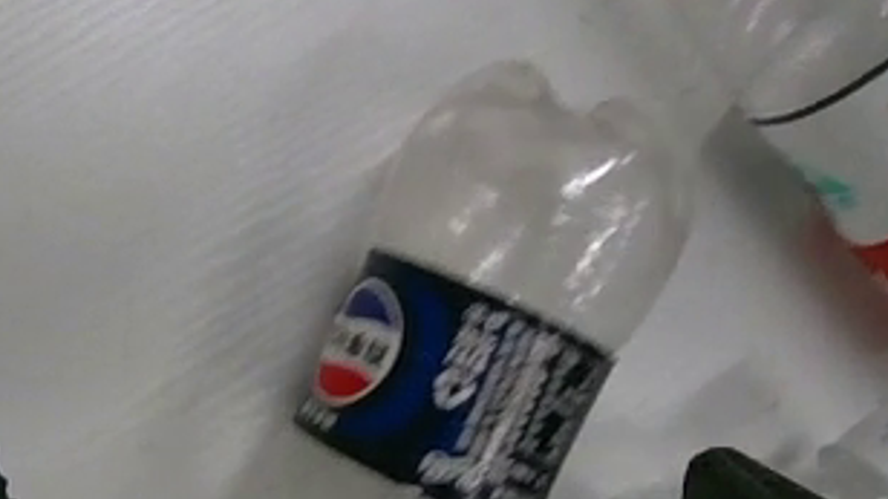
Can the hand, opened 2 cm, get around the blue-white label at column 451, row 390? nope
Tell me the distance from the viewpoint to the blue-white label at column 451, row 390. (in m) roughly 0.212 m
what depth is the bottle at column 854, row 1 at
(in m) roughly 0.235 m
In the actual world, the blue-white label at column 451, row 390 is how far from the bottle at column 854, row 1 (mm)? roughly 120 mm
